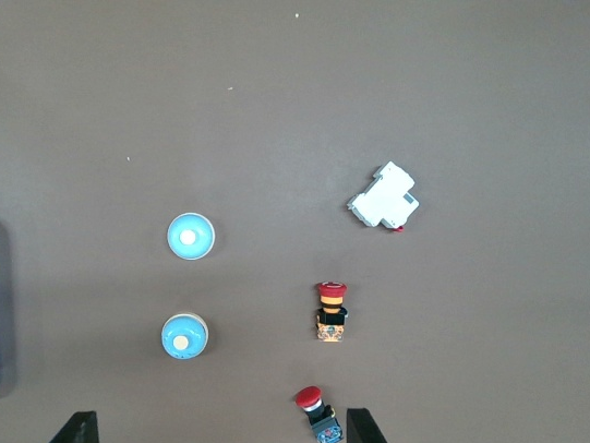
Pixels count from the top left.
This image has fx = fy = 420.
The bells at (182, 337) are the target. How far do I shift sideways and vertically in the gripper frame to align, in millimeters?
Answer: Left 75 mm, down 83 mm
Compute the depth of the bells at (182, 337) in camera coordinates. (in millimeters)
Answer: 557 mm
